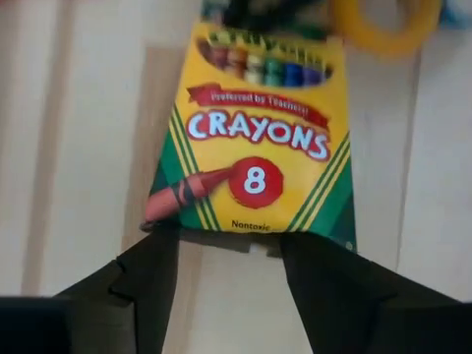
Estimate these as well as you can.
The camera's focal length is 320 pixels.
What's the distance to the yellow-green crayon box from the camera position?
Roughly 0.102 m
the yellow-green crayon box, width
Roughly 0.060 m
